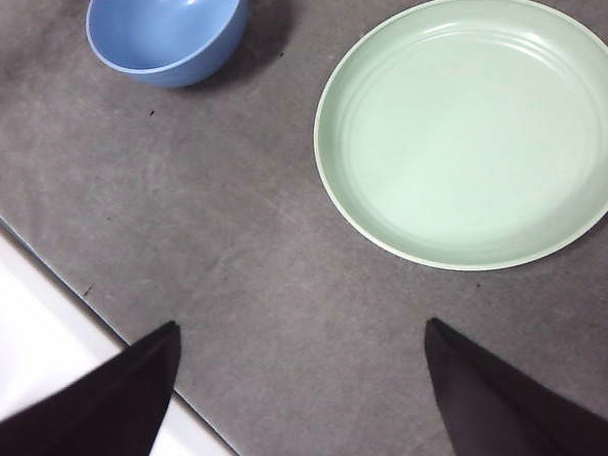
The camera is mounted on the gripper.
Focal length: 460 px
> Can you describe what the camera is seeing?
A round, pale green plate and a blue bowl sit on a grey surface, both partly cut off by the edges of the photo. Two dark gripper fingers reach in from the bottom, and a white area shows at the lower left.
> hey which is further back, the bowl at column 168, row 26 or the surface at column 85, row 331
The bowl at column 168, row 26.
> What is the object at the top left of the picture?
It is a blue bowl.
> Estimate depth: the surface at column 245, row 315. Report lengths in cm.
Around 32.9 cm.
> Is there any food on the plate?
No, it's empty.
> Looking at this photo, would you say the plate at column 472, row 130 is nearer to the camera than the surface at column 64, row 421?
No.
